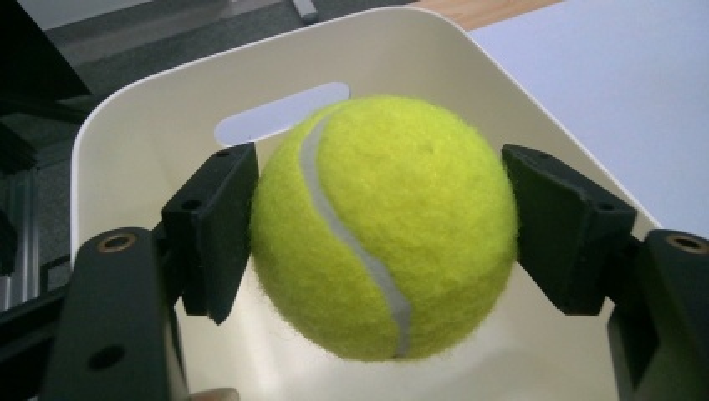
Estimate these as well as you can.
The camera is 10.0 inches above the table.
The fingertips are 6.3 inches off the table.
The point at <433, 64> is 4.6 inches above the table.
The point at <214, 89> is 4.8 inches above the table.
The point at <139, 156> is 4.3 inches above the table.
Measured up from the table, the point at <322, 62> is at 4.7 inches.
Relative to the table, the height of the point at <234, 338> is 0.0 inches.
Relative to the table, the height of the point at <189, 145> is 3.8 inches.
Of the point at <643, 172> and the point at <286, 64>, the point at <643, 172> is lower.
